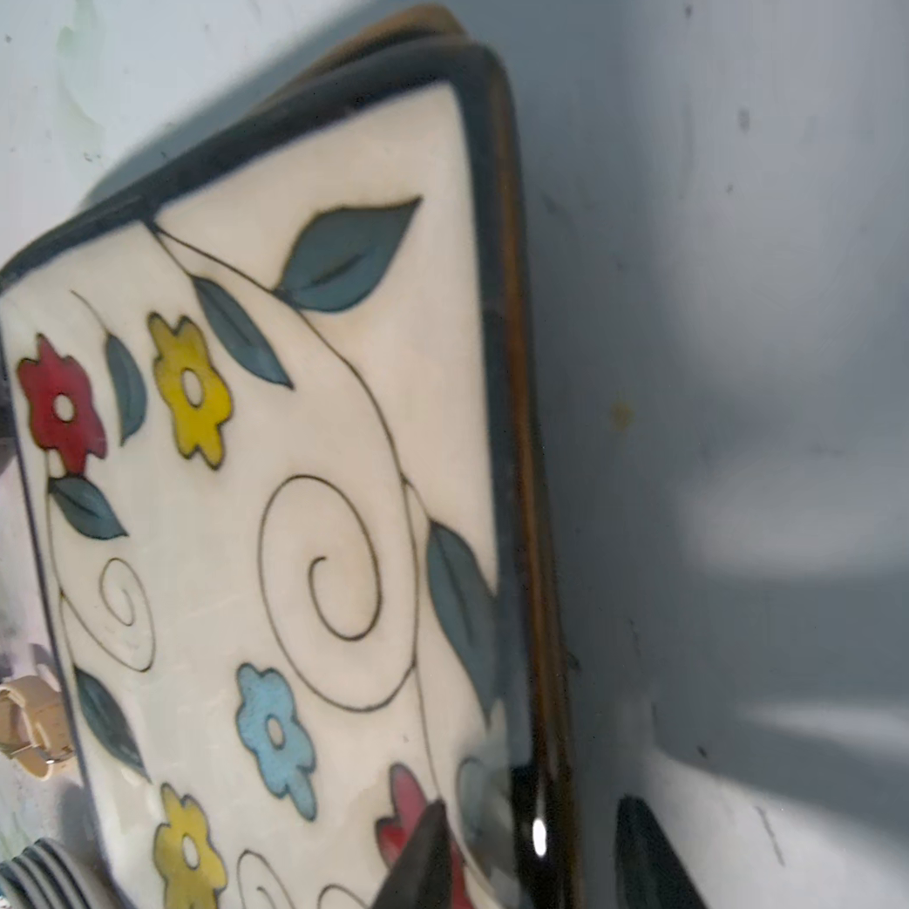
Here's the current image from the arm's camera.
1. what correction lines the end effector up with the flowered plate at x=256, y=508? horizontal and vertical
No need to be exact.
0.06 metres to the left, 0.03 metres up
2. Robot self-check: advance 0.02 metres in gripper direction; still short of the flowered plate at x=256, y=508? (Y/N)
Y
